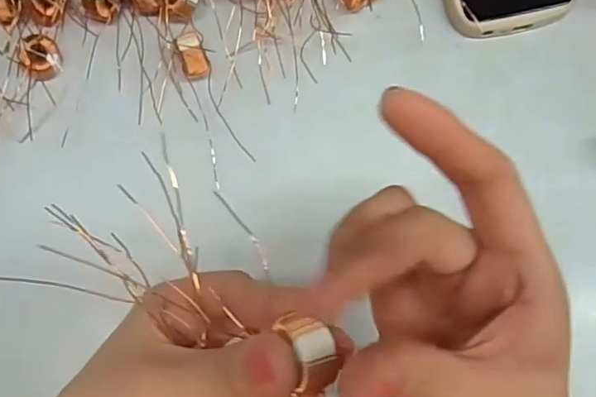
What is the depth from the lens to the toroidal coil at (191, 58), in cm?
31.5
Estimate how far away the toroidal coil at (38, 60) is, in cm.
31.5
